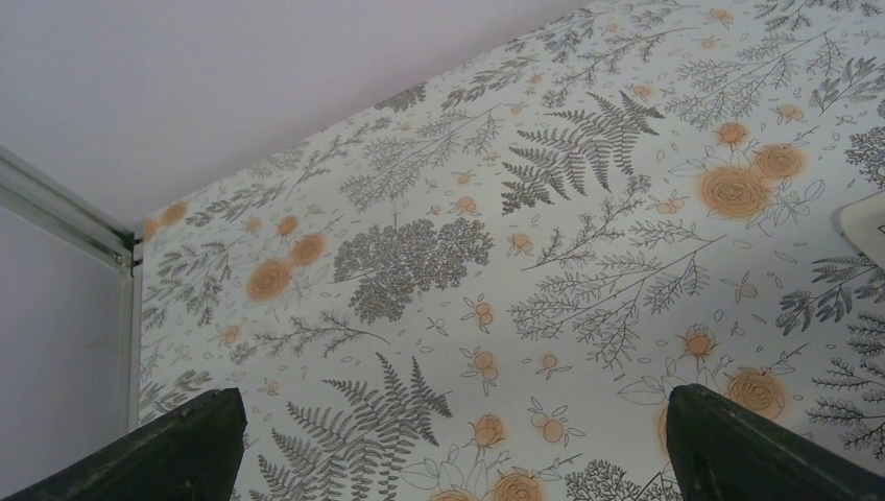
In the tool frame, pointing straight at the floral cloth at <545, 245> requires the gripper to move down.
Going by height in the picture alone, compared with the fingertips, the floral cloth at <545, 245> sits higher.
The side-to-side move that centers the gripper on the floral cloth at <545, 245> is 6.9 cm right.
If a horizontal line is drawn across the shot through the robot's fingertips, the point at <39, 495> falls below it.
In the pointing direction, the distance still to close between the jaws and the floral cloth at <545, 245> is 23.2 cm.
